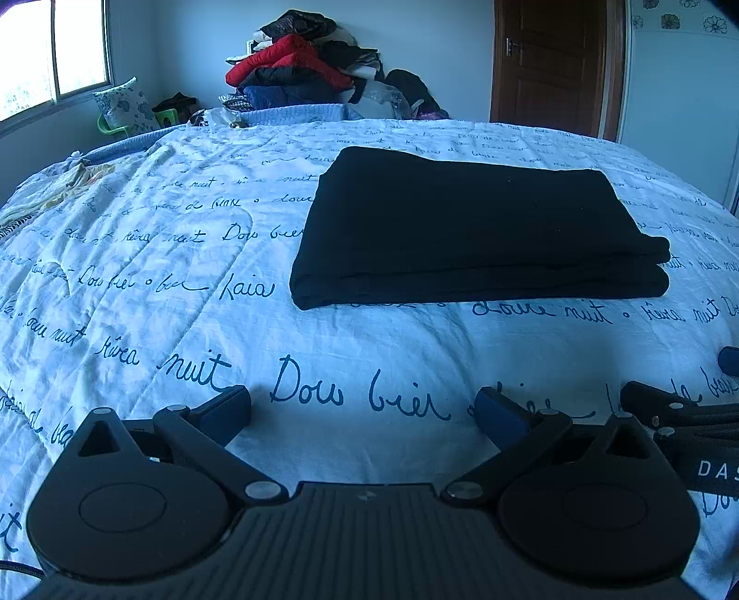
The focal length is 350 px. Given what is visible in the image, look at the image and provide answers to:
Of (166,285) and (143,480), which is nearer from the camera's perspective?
(143,480)

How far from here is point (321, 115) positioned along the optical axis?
3.019 feet

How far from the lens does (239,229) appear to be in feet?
0.893

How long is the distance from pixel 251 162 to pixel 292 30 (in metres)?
1.697

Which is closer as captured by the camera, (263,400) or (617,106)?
(263,400)

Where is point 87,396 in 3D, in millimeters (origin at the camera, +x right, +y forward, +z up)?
(-152, 138, -47)

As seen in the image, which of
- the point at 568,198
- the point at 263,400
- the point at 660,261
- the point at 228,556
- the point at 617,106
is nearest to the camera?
the point at 228,556

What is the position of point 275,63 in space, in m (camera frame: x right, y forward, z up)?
(-0.479, 1.443, 1.313)

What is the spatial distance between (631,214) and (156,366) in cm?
44.3

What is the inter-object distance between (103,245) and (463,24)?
98.02 inches

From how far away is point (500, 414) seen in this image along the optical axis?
111 mm

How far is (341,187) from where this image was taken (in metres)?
0.243

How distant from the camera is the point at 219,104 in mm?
2186

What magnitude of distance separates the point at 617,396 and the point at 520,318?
71 mm

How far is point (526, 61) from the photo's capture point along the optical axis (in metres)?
1.694

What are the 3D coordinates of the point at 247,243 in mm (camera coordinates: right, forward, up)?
(-91, 252, 52)

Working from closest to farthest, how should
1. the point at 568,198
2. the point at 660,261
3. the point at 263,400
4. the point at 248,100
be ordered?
1. the point at 263,400
2. the point at 660,261
3. the point at 568,198
4. the point at 248,100

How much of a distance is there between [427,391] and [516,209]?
15.7cm

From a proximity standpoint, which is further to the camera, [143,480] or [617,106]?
[617,106]

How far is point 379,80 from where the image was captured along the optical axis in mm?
1822

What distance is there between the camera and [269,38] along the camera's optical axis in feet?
4.993

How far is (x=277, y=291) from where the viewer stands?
20.4cm

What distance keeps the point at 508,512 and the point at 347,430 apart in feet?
0.290
